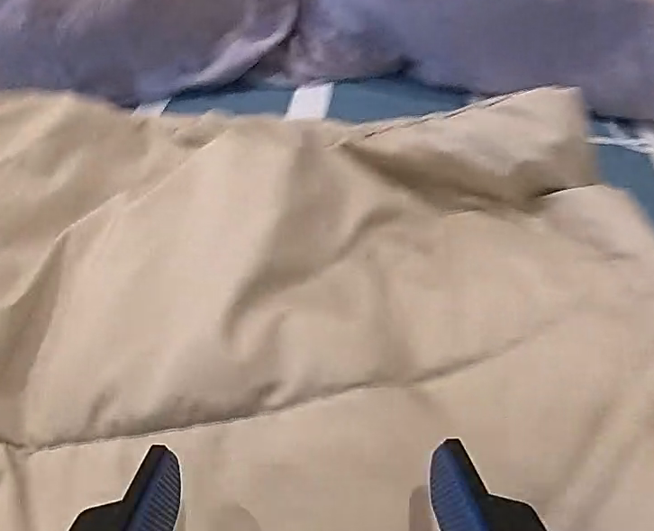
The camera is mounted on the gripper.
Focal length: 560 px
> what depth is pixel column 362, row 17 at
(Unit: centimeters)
roughly 37.7 centimeters
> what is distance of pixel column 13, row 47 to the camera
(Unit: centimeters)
roughly 36.6 centimeters
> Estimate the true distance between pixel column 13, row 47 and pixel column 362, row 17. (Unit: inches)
roughly 10.7 inches
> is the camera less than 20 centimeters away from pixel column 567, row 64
no
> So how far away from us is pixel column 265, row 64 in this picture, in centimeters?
roughly 42.0 centimeters
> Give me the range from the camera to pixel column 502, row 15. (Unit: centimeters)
roughly 33.3 centimeters
